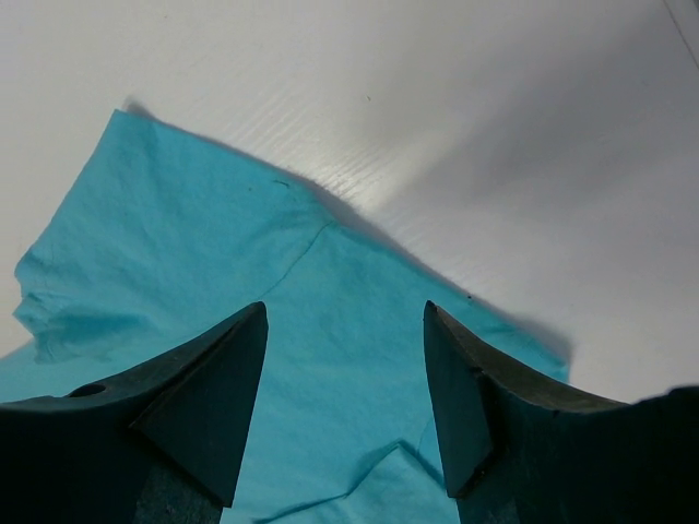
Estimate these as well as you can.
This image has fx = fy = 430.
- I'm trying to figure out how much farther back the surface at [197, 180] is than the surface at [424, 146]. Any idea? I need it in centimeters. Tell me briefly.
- Just about 3.4 cm.
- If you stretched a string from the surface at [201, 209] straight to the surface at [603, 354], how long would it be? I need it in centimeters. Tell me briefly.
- They're about 20.7 cm apart.
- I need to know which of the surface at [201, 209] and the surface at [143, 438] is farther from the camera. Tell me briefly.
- The farther one is the surface at [201, 209].
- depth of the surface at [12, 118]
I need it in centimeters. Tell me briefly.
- The camera is 23.5 cm from the surface at [12, 118].
